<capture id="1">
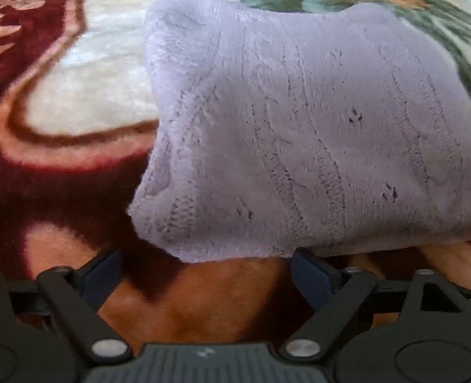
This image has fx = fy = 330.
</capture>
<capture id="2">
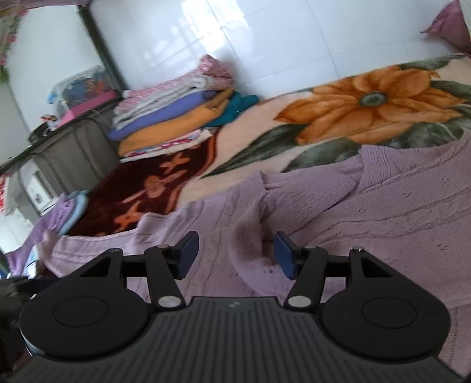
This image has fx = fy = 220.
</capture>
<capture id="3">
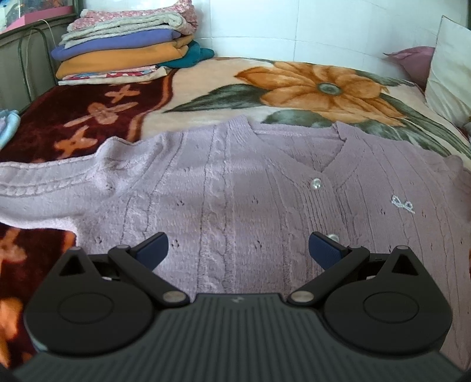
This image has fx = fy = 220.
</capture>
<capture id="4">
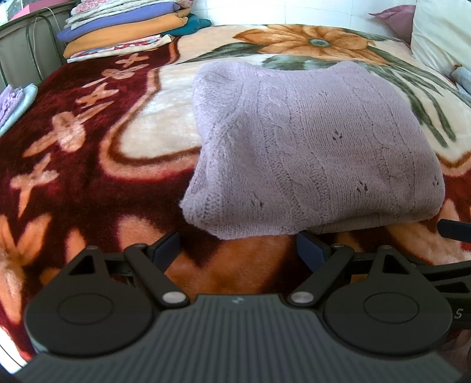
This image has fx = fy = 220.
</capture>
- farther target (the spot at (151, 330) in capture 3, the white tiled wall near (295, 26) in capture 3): the white tiled wall near (295, 26) in capture 3
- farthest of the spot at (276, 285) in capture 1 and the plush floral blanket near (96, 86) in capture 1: the plush floral blanket near (96, 86) in capture 1
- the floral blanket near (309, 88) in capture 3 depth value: 550 mm
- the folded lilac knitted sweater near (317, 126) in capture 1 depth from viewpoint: 163 mm
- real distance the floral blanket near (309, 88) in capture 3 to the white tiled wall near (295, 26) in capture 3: 373 mm
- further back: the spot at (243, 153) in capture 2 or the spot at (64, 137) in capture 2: the spot at (64, 137) in capture 2
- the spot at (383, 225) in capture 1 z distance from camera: 151 mm
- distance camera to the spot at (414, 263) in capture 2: 120 mm
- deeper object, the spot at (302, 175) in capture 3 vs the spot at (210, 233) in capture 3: the spot at (302, 175) in capture 3
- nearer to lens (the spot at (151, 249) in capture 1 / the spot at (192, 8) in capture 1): the spot at (151, 249) in capture 1
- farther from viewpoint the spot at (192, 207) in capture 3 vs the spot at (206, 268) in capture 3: the spot at (192, 207) in capture 3
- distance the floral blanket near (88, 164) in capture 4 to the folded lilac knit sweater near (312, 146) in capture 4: 235 mm
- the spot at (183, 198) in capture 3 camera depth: 224 mm
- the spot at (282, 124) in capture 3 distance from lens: 355 mm
